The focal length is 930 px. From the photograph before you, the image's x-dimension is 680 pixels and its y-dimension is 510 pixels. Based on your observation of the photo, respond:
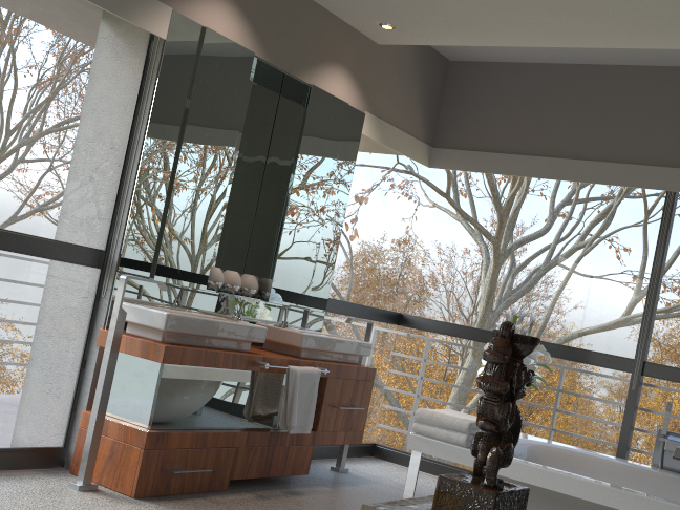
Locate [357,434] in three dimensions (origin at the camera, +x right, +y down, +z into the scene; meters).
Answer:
(0.11, 1.11, 5.70)

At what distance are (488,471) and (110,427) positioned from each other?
307 cm

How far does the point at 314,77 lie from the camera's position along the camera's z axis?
5668mm

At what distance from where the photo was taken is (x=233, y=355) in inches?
184

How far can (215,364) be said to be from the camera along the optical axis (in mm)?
4566

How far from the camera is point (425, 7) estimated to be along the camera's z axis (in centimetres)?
528

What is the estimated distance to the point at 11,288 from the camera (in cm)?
572

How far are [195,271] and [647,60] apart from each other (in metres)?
3.23

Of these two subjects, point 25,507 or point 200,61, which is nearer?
point 25,507

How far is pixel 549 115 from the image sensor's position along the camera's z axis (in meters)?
6.44

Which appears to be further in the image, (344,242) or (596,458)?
(344,242)

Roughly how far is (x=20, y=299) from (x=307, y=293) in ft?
5.69

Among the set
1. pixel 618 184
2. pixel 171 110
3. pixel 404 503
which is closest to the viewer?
pixel 404 503

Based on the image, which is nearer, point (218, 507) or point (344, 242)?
point (218, 507)

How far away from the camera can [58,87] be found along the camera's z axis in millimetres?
22828

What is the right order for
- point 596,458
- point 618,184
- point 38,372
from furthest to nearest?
1. point 38,372
2. point 618,184
3. point 596,458

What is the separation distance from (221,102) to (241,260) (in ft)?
3.51

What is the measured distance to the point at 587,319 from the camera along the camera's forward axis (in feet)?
26.0

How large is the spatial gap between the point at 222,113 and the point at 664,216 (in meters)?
2.88

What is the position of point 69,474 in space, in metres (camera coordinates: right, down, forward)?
(-1.29, 1.05, 4.47)

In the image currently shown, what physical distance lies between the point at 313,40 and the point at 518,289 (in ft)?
53.8

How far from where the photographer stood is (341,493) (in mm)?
5250

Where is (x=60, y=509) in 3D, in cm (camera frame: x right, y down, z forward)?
(-114, 104, 383)
